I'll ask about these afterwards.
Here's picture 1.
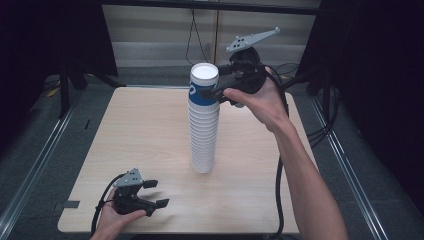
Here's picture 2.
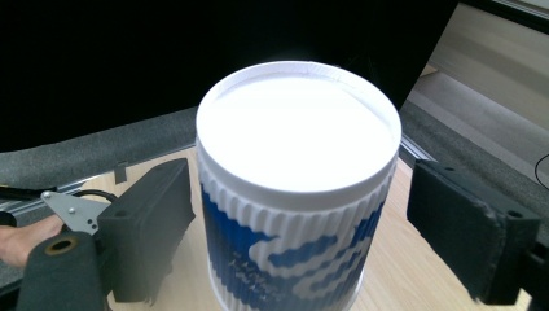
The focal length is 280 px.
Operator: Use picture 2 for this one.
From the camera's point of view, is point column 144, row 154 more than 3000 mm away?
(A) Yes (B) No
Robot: (B) No
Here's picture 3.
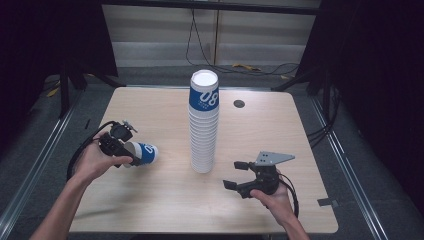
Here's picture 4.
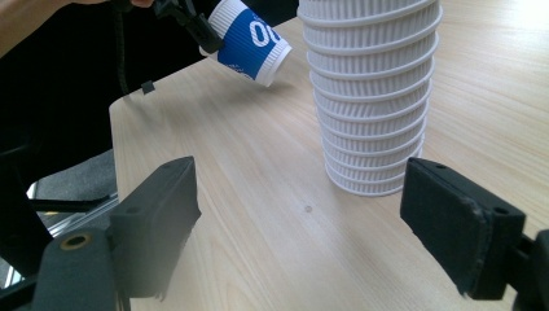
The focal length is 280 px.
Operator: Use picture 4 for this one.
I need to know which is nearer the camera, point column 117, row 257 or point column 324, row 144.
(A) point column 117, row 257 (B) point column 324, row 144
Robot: (A) point column 117, row 257
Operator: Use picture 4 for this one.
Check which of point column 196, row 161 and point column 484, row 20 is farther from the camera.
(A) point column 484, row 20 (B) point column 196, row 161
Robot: (A) point column 484, row 20
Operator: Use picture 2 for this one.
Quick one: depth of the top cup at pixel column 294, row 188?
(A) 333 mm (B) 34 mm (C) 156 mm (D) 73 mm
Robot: (D) 73 mm
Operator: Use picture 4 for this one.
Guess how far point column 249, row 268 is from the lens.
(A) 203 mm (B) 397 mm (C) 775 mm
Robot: (A) 203 mm
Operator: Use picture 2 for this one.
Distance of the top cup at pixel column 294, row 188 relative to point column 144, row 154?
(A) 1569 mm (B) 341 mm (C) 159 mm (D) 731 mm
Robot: (A) 1569 mm
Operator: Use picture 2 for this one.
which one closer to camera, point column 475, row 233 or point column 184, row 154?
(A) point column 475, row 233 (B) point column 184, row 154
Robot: (A) point column 475, row 233
